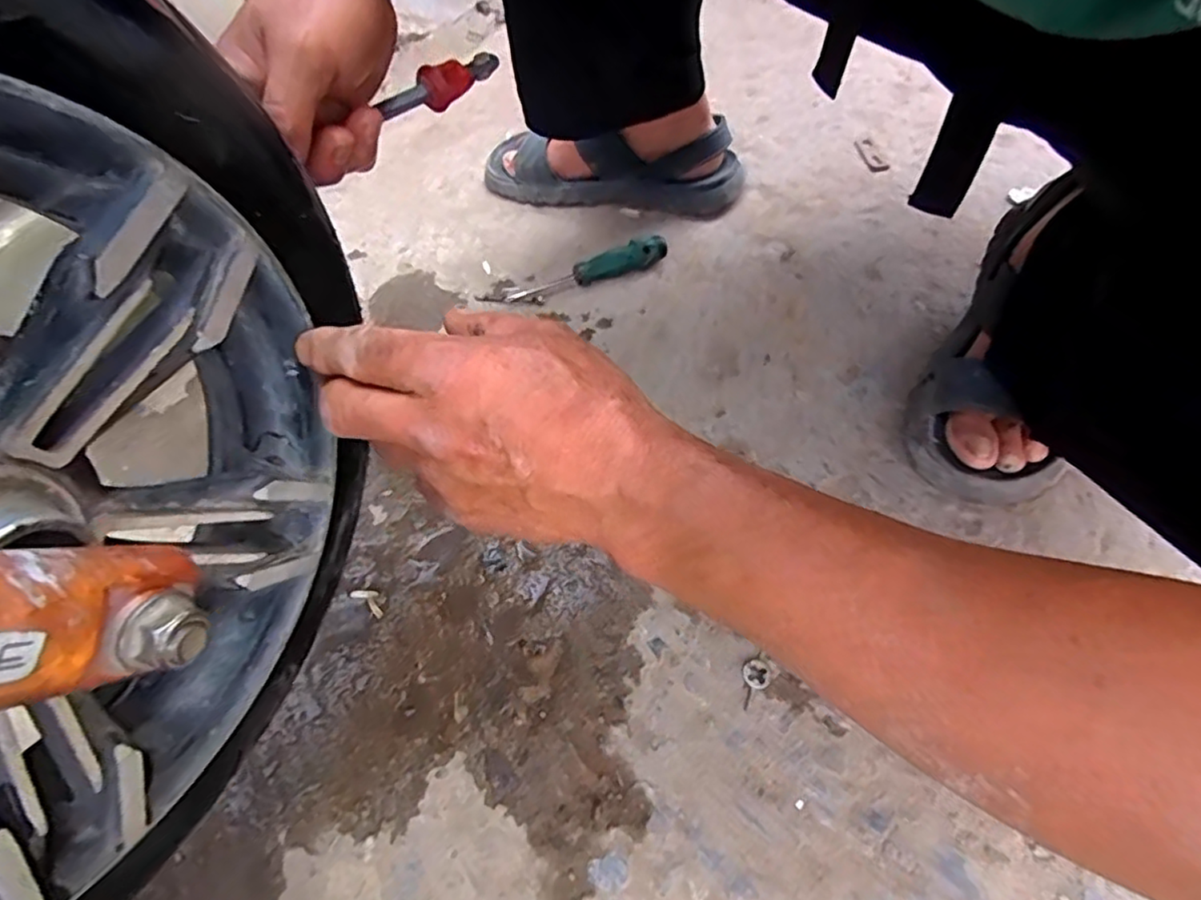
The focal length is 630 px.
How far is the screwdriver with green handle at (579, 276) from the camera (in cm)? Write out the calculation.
Endpoints: (486, 301), (666, 241)
Actual span ≈ 18.8 cm
Span in pixels = √((666 − 486)² + (301 − 241)²) = 190 px
Depth = focal length × actual span / span in pixels = 630 × 18.8 / 190 = 62.3 cm
